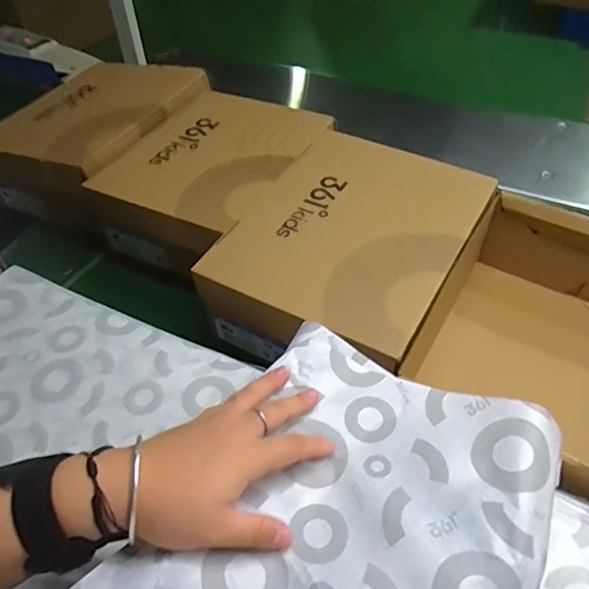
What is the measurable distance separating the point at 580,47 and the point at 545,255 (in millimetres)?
1680

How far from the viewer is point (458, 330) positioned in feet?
2.13

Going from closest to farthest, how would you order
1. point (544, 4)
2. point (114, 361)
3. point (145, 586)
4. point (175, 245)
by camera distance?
point (145, 586) → point (114, 361) → point (175, 245) → point (544, 4)

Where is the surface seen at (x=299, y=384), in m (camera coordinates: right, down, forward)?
(0.004, 0.067, 0.382)

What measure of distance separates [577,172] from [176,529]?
2.517 ft

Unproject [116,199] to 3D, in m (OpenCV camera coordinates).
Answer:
(-0.225, -0.120, 0.652)

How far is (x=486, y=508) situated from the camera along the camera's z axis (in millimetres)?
302

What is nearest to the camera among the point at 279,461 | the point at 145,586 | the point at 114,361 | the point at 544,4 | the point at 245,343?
the point at 145,586

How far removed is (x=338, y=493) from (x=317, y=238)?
1.048 feet

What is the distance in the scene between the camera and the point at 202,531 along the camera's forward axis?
0.28 meters

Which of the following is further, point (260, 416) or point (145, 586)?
point (260, 416)

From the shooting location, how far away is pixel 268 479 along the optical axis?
328mm

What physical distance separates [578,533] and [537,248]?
354 millimetres

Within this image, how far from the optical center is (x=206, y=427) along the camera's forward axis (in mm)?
322

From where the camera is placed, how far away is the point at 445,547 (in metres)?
0.29

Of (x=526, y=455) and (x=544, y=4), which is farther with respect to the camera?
(x=544, y=4)

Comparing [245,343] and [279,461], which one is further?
[245,343]

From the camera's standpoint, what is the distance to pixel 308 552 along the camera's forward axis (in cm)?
30.3

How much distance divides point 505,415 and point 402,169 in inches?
15.08

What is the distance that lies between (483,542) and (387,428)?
0.09m

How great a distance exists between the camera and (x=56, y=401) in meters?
0.46

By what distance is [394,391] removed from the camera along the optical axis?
38.1cm

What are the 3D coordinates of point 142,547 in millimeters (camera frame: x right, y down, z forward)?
(-87, 145, 296)
